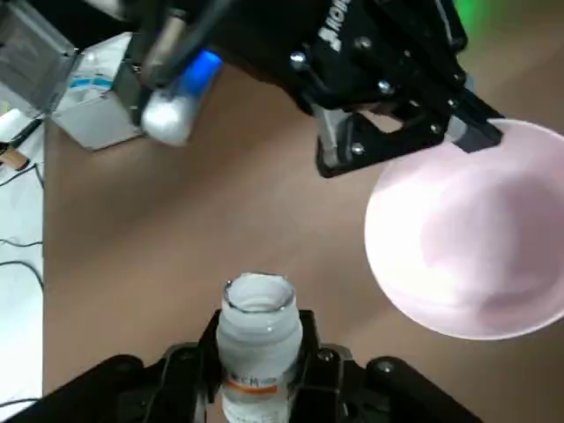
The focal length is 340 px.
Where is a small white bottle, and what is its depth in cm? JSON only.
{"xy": [259, 328], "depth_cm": 11.7}
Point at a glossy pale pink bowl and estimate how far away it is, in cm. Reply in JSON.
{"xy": [464, 228], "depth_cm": 26.7}
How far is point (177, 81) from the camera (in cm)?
16.6
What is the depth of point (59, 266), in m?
0.615
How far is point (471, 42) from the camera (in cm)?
57.9
